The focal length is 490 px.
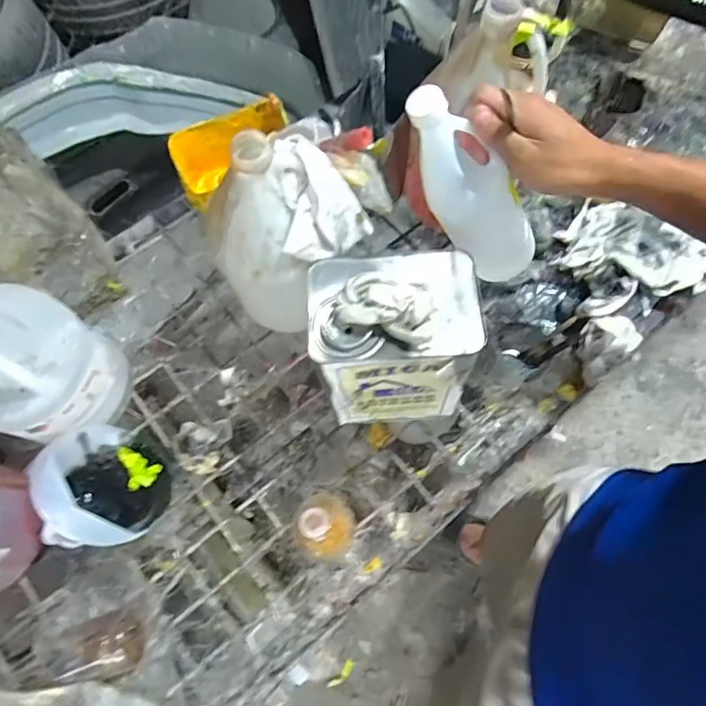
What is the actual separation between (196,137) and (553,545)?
65.9cm

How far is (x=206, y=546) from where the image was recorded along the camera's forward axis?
24.27 inches

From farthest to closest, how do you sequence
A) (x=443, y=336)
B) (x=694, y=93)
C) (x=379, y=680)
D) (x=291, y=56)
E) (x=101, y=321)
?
(x=291, y=56)
(x=379, y=680)
(x=694, y=93)
(x=101, y=321)
(x=443, y=336)

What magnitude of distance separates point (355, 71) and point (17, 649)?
143.8 cm

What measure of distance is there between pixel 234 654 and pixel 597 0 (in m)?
1.116

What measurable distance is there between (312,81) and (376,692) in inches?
62.03

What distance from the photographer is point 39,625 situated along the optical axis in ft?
1.897

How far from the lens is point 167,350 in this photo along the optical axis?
691 mm

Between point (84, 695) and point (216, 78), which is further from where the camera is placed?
point (216, 78)

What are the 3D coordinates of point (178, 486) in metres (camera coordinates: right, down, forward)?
(-0.227, 0.174, 0.642)

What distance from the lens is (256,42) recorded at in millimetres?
1206

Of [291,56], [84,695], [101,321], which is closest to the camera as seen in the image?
[84,695]

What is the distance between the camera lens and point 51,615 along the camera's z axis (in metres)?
0.582

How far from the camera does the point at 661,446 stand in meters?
1.319

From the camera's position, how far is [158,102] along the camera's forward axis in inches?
44.18

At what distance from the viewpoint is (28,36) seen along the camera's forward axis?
1.210 meters

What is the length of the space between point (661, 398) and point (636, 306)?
857 millimetres

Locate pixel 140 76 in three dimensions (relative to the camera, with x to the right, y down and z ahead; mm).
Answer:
(-462, -600, 1072)

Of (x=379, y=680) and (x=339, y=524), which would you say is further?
(x=379, y=680)

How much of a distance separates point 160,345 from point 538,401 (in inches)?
20.58

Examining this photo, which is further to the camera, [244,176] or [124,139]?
[124,139]

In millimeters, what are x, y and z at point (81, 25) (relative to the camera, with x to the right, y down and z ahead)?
(-736, -888, 1339)

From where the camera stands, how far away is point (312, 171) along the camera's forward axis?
0.488 m
